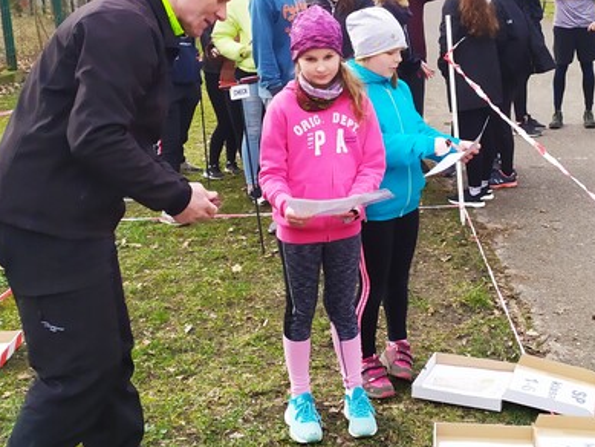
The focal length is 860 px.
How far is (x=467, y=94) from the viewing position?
6.61m

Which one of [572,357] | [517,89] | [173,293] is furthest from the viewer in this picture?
[517,89]

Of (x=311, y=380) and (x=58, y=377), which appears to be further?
(x=311, y=380)

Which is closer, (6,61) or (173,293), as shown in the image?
(173,293)

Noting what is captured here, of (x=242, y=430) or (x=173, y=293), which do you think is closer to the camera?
(x=242, y=430)

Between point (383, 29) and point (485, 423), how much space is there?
173cm

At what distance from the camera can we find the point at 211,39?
7.26 metres

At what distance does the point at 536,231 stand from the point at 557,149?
249 cm

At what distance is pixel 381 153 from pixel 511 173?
4192mm

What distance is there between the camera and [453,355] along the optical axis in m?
4.02

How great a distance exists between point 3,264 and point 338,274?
4.25 ft

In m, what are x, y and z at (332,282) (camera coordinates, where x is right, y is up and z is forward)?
(0.15, -0.24, 3.58)

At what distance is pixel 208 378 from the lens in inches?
167

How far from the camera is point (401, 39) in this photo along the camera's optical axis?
3635 mm

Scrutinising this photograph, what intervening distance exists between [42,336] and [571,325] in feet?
9.16

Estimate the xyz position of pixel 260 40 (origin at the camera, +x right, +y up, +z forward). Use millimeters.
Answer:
(-250, 1254, 5887)

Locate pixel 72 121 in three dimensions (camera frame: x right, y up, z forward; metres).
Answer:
(-0.64, 0.30, 2.57)

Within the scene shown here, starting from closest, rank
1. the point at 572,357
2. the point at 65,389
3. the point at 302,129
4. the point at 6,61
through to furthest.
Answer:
the point at 65,389
the point at 302,129
the point at 572,357
the point at 6,61

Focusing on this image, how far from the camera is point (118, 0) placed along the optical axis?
8.85 ft

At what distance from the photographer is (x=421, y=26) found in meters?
7.29

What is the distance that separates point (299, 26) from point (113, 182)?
41.1 inches

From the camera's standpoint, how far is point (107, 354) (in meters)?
2.92

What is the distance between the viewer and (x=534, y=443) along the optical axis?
3330mm
